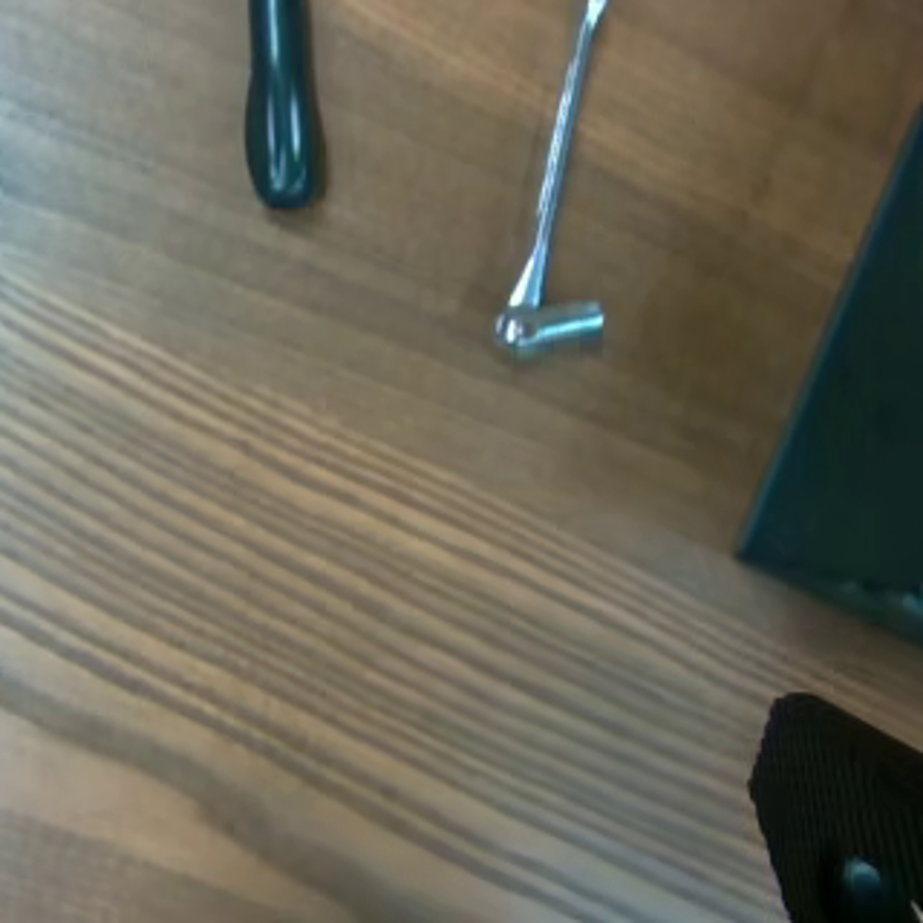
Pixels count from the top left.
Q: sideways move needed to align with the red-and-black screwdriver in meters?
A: left by 0.013
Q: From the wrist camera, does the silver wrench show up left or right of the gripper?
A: right
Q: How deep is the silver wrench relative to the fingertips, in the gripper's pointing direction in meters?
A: 0.209
